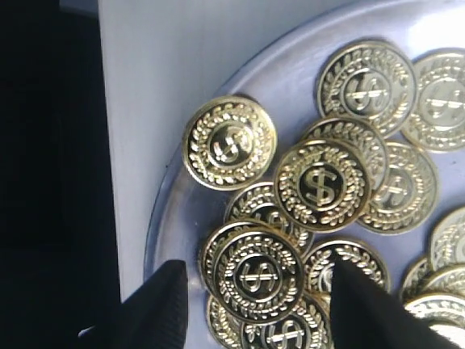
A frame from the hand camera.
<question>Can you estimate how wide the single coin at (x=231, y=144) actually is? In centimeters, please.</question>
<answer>3.4 cm or so.</answer>
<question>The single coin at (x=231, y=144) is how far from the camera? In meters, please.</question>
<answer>It's about 0.141 m away.</answer>
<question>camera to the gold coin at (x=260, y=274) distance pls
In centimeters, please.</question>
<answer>It's roughly 14.7 cm from the lens.</answer>
